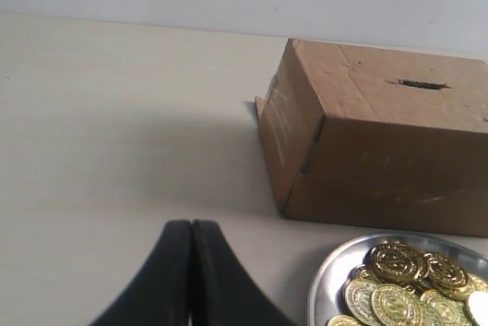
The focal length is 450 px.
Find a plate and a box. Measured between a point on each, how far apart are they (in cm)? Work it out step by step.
Plate: pixel (325, 300), depth: about 31.1 cm
Box: pixel (374, 134), depth: about 32.7 cm
Gap in the image plane: about 12.0 cm
Depth gap = 32.7 - 31.1 = 1.6 cm
Distance = sqrt(gap in the image plane^2 + depth gap^2) = sqrt(12.0^2 + 1.6^2) = 12.1 cm
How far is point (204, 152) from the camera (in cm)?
43.9
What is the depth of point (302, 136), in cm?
35.0
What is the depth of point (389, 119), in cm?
32.5
